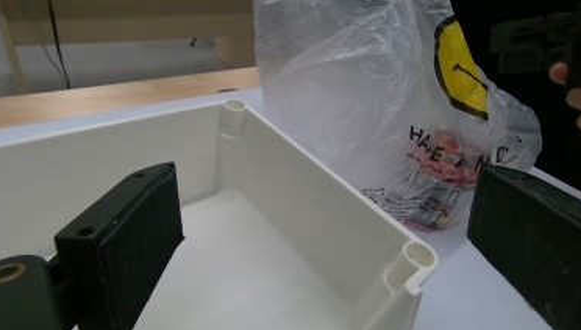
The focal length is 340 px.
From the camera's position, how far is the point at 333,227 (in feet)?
0.739

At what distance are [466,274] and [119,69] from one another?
2056 millimetres

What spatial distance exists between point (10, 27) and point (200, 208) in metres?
1.343

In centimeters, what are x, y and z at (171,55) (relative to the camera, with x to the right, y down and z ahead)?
(-75.2, -68.7, 214.6)

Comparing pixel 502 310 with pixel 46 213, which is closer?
pixel 46 213

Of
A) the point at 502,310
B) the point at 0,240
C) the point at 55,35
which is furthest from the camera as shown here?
the point at 55,35

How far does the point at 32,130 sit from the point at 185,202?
0.593ft

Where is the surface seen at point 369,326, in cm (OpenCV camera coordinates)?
(4.4, 9.1, 18.8)

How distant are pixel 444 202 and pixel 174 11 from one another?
5.047 ft

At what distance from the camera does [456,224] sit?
311 mm

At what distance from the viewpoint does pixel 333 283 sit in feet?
0.781

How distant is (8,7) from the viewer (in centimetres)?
112.8

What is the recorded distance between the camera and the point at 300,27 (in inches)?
10.48

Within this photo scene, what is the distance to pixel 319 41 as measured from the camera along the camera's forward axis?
260 millimetres

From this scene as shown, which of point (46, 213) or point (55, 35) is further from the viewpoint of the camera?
point (55, 35)

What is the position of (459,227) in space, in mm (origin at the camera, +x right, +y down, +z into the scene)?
(159, 59, 315)

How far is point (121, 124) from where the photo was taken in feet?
0.717

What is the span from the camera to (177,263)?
0.773ft

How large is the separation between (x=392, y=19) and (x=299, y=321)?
0.704ft

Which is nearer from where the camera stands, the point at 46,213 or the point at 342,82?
the point at 46,213

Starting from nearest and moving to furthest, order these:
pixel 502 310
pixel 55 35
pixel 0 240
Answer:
pixel 0 240
pixel 502 310
pixel 55 35

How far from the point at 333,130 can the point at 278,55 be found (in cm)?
7.7

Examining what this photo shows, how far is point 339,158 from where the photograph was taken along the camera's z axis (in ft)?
0.909
